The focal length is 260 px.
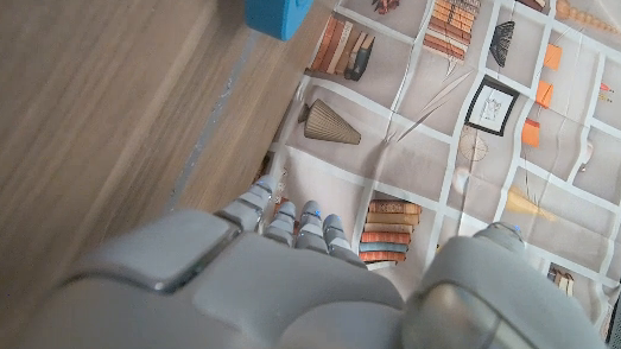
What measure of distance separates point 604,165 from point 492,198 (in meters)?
0.328

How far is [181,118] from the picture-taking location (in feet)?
0.745

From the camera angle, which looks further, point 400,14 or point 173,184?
point 400,14

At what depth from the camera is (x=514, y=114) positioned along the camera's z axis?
573 mm

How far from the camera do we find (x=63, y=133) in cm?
14.4

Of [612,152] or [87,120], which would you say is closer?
[87,120]

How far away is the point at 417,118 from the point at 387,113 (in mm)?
70

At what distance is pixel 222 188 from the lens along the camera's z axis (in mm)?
382

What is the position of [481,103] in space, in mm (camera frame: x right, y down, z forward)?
(396, -151, 575)

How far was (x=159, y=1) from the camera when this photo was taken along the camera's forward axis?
16.4 centimetres

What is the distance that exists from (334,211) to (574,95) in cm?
64.5

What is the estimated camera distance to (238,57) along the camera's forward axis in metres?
0.275

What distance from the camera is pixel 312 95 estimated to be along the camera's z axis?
55.4cm

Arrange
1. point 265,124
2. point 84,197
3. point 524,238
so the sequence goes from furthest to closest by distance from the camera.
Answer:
point 524,238 → point 265,124 → point 84,197

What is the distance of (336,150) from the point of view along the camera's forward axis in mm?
558

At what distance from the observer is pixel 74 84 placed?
0.139 m

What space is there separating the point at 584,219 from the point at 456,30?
1.685 feet

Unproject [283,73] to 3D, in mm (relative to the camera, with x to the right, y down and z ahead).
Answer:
(-40, -147, 436)

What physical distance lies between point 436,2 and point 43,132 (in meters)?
0.716

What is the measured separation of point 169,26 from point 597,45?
93.4 cm

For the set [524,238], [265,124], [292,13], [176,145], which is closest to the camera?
[292,13]

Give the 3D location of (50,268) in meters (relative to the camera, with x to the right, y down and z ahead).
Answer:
(-0.146, 0.050, 0.168)

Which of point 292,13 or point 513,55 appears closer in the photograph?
point 292,13
